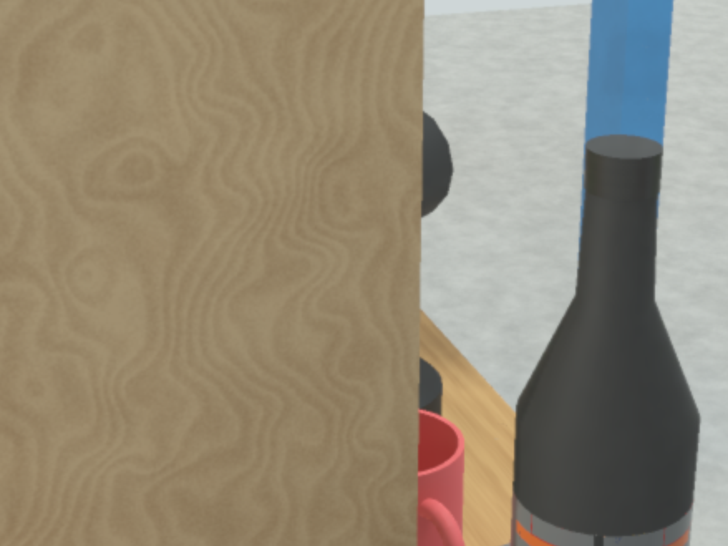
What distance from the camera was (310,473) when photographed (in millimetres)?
600

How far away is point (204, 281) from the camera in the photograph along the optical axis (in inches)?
21.78

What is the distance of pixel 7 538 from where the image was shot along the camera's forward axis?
0.561m

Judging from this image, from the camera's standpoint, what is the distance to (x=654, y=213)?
1.962 ft

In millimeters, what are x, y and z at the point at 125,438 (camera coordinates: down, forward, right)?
(59, 564, -85)

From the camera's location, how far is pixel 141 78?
1.698 feet

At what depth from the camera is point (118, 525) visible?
0.576 meters

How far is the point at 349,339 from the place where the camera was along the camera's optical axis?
0.585 metres

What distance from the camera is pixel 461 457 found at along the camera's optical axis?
2.577 ft

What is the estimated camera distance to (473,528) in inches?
35.67
